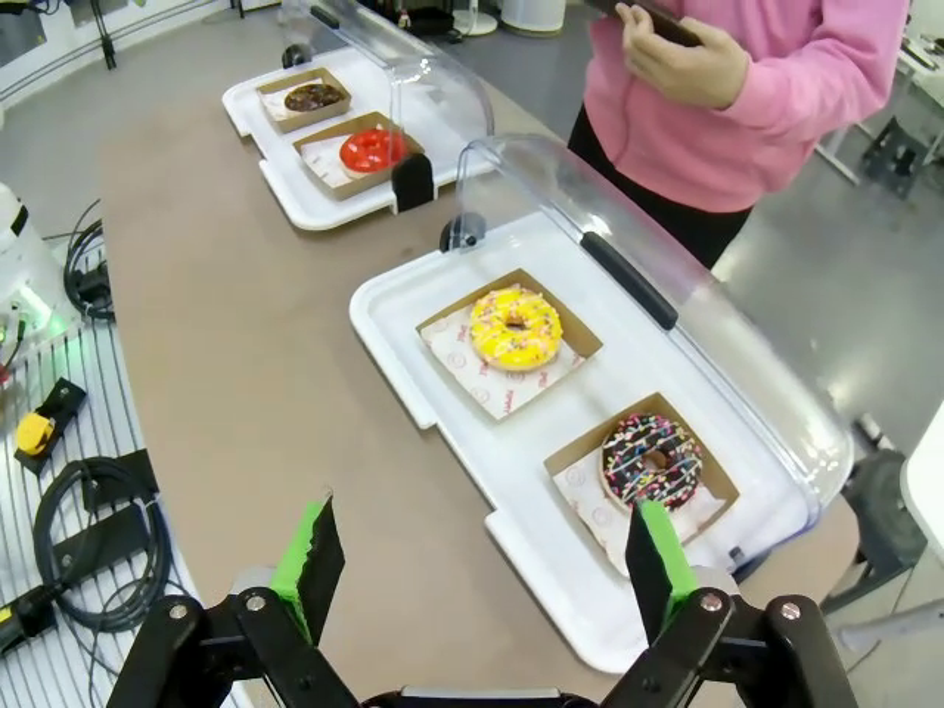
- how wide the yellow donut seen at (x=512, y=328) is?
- 9 centimeters.
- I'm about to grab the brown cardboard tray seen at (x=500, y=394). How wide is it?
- 14 centimeters.
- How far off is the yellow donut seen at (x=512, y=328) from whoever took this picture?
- 55 centimeters.
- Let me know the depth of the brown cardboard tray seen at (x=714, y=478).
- 45 centimeters.
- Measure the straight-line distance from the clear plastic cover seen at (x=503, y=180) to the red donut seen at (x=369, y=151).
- 26 centimeters.
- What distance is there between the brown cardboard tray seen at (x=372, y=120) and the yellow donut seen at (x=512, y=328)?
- 42 centimeters.
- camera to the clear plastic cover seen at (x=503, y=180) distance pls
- 51 centimeters.
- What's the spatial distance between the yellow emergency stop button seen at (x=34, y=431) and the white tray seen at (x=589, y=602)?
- 75 centimeters.
